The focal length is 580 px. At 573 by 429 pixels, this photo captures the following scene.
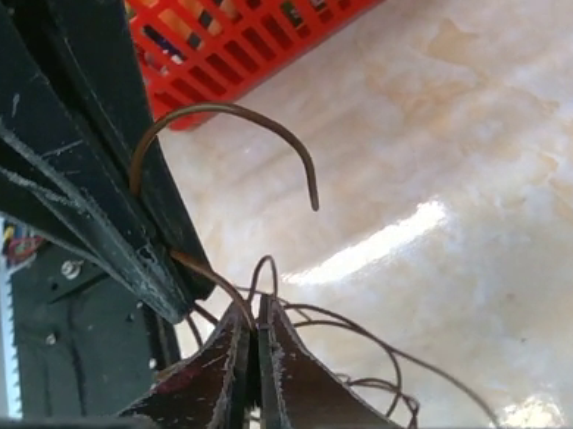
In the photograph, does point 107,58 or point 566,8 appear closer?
point 107,58

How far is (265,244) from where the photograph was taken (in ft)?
1.232

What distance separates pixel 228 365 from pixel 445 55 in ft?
1.056

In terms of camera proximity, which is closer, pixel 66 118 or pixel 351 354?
pixel 66 118

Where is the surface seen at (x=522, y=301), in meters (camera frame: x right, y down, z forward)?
(0.121, 0.045, 0.297)

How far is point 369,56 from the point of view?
397 mm

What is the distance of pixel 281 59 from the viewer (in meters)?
0.413

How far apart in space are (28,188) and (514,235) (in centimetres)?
25.6

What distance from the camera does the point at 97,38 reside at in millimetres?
114

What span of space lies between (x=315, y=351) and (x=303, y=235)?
0.243ft

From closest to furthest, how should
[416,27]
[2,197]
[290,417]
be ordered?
[290,417] < [2,197] < [416,27]

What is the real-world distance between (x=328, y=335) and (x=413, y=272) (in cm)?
6.1

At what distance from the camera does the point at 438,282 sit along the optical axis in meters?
0.319

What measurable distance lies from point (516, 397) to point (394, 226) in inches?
4.48

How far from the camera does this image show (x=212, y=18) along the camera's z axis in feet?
1.165

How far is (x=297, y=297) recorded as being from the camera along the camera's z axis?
0.351 metres

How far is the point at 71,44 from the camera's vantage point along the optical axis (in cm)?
11.0

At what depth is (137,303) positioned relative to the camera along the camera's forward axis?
0.399 meters

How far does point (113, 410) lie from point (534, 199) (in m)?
0.289

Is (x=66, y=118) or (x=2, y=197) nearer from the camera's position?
(x=66, y=118)

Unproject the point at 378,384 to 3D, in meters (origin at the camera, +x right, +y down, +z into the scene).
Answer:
(0.050, 0.092, 0.311)

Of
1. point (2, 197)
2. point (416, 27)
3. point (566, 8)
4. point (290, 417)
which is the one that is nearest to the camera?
point (290, 417)

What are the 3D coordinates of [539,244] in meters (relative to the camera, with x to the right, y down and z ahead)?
(0.133, 0.016, 0.304)
